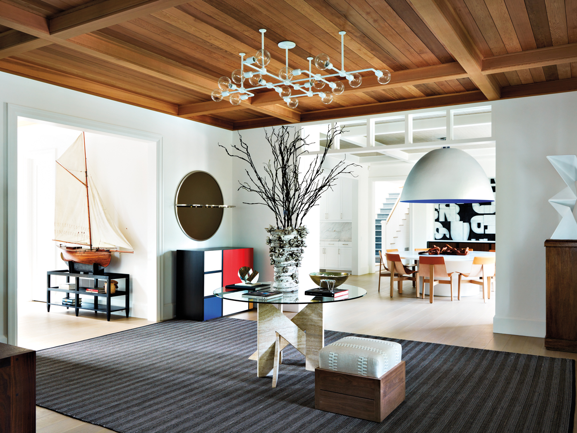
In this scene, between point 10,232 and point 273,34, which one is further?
point 10,232

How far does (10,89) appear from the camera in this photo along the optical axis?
171 inches

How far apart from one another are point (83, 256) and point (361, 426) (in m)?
4.63

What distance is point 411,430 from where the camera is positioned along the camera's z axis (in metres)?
2.76

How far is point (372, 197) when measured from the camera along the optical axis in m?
11.3

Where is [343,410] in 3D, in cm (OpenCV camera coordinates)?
(35, 124, 298)

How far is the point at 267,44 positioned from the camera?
3.91m

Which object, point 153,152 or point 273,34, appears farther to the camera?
point 153,152

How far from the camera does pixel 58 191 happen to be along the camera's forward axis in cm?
615

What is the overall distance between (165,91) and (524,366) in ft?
15.1

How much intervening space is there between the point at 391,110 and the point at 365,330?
2696 mm

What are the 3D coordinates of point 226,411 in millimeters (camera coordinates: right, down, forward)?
(-407, 1268, 3039)

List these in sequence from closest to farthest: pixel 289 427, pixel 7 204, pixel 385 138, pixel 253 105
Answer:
1. pixel 289 427
2. pixel 7 204
3. pixel 253 105
4. pixel 385 138

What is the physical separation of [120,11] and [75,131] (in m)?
4.39

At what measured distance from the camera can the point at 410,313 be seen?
638cm

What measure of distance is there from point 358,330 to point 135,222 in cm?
319

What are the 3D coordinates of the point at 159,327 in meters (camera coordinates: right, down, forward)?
(-1.52, 1.31, 5.52)

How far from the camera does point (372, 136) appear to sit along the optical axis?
6056 millimetres

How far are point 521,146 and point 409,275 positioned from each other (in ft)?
11.4

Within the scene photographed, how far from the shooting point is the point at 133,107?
554cm

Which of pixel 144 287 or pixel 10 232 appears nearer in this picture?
pixel 10 232

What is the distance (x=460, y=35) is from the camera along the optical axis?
3471mm

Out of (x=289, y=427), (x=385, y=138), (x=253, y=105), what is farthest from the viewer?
(x=385, y=138)
